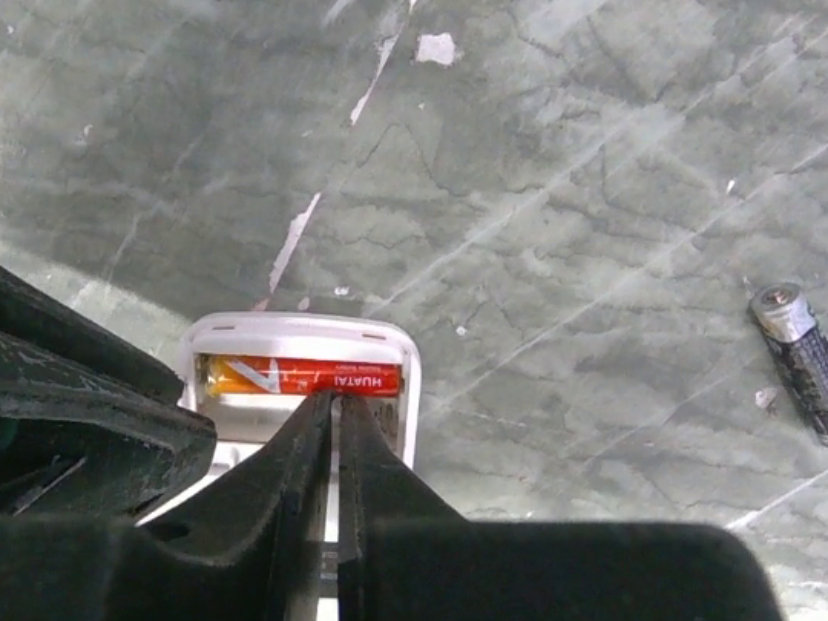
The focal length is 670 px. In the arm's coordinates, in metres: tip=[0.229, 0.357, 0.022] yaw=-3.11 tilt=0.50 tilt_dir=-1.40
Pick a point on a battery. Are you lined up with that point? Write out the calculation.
Battery: at (805, 365)
Going straight down, the gripper lands at: (340, 384)
Offset right in the image: about 0.102 m
Offset up in the image: about 0.011 m
Image right, in the arm's axes = (cos(yaw), sin(yaw)) = (cos(-3.11), sin(-3.11)) = (-1.000, -0.032)
Image up, in the arm's axes = (-sin(yaw), cos(yaw)) = (0.032, -1.000)
Move = offset right * image right + offset up * image up = 0.102 * (-1.000, -0.032) + 0.011 * (0.032, -1.000) = (-0.102, -0.014) m
New position = tip + move = (0.229, 0.357) + (-0.102, -0.014) = (0.127, 0.343) m
Distance to move = sqrt((-0.102)^2 + (-0.014)^2) = 0.103 m
Lined up (within 0.02 m)? 0.103 >= 0.02, so no
